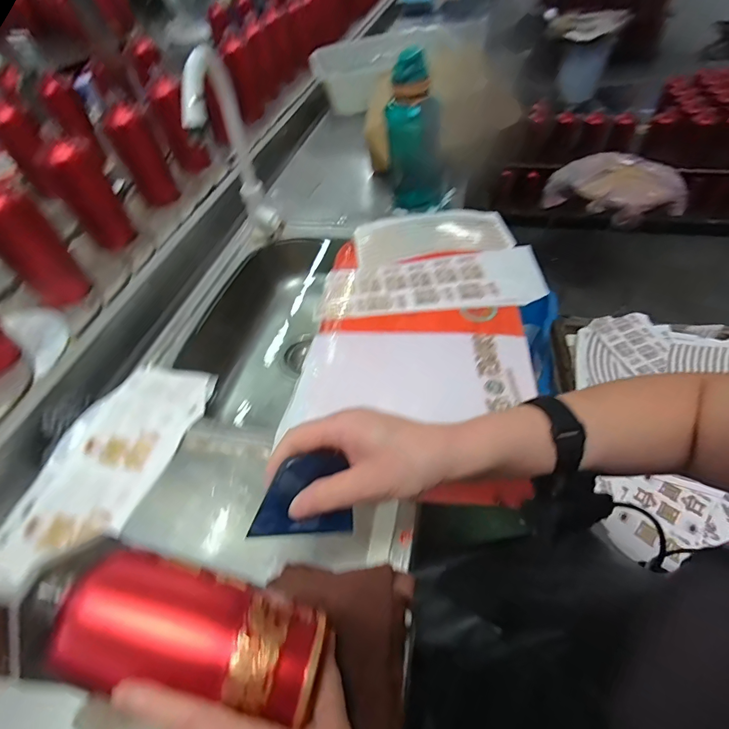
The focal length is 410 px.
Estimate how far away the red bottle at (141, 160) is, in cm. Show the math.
Opposite edges: (113, 105), (170, 204)
Actual size ≈ 21.6 cm
Size in pixels = sqrt((170 - 113)^2 + (204 - 105)^2) = 114 px
Depth = focal length * actual size / size in pixels = 410 * 21.6 / 114 = 77.7 cm
